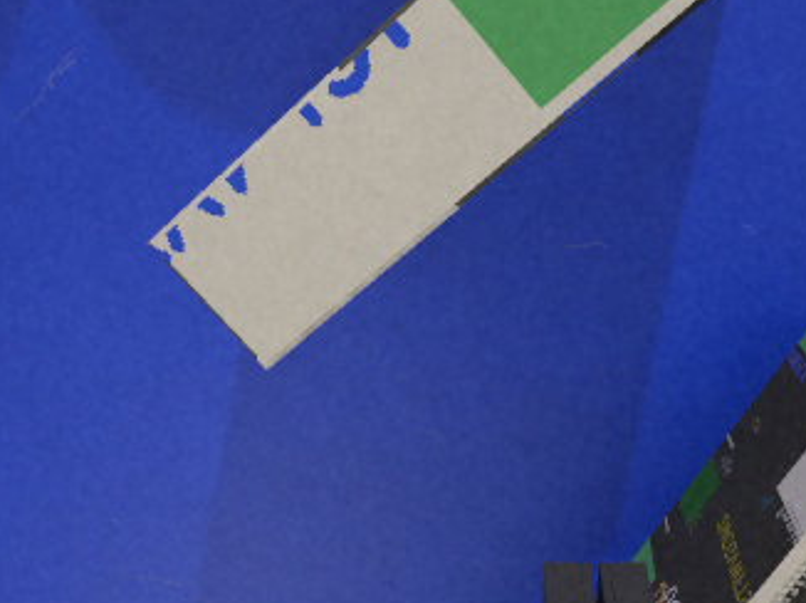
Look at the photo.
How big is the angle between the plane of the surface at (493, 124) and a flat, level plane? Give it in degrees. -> ~0°
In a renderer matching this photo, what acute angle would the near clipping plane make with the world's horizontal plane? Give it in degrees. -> ~20°
